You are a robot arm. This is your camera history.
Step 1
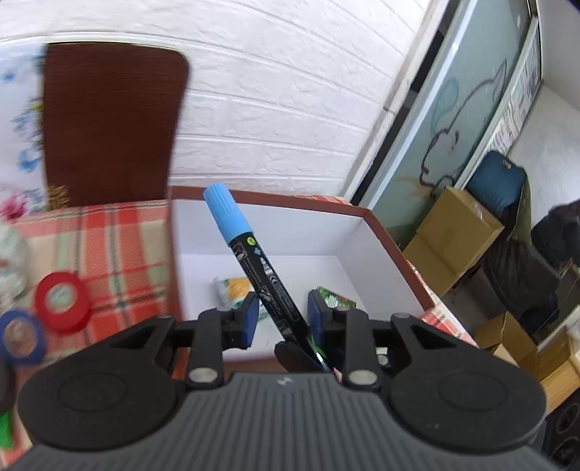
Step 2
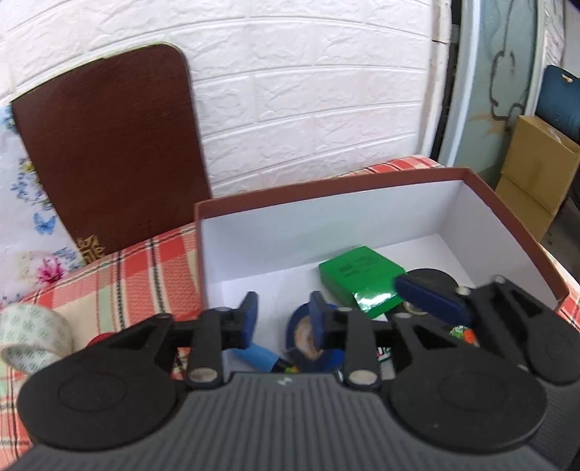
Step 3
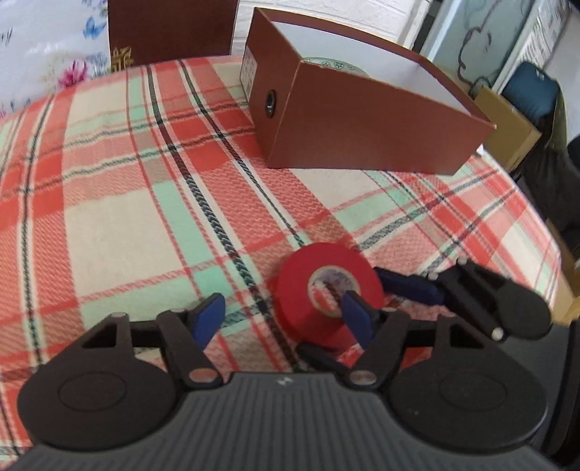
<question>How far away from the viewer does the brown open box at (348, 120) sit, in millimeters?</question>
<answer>203</answer>
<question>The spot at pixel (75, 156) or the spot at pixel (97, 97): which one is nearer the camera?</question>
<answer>spot at pixel (75, 156)</answer>
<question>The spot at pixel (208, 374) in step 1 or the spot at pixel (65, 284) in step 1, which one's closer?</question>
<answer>spot at pixel (208, 374) in step 1</answer>
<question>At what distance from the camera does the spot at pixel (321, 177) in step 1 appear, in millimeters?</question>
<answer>663</answer>
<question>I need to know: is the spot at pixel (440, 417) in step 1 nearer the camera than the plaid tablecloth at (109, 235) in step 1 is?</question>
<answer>Yes.</answer>
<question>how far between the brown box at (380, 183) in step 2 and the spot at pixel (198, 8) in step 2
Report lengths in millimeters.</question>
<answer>283</answer>
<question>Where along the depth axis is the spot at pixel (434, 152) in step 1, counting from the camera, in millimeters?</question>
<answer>881</answer>
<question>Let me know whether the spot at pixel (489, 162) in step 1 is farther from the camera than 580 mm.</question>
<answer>Yes.</answer>
